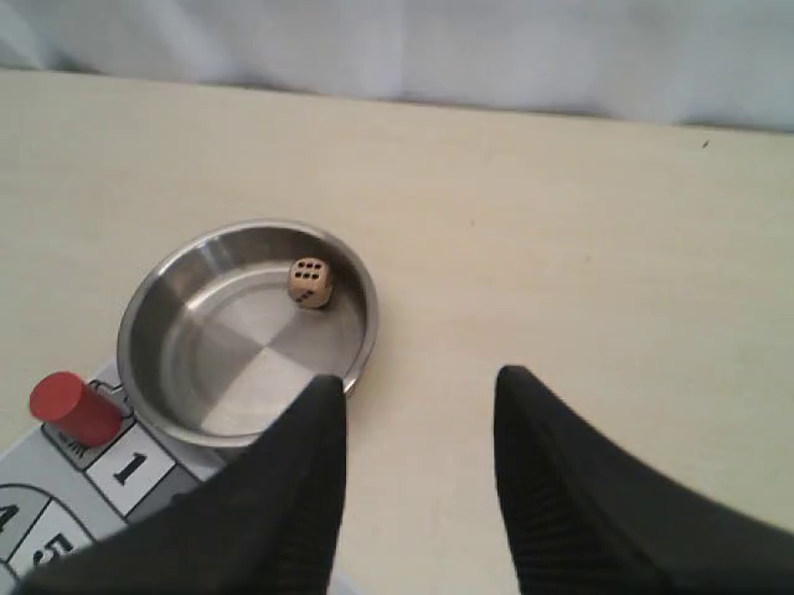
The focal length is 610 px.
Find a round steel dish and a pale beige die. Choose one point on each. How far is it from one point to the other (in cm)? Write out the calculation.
Round steel dish: at (155, 346), depth ≈ 44.0 cm
Pale beige die: at (309, 282), depth ≈ 45.0 cm
Gap in the image plane ≈ 11.7 cm
Depth gap = 45.0 - 44.0 = 1.0 cm
Distance = sqrt(gap in the image plane^2 + depth gap^2) = sqrt(11.7^2 + 1.0^2) = 11.7 cm
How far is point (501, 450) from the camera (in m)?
0.112
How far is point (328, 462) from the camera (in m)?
0.097
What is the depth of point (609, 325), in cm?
45.3
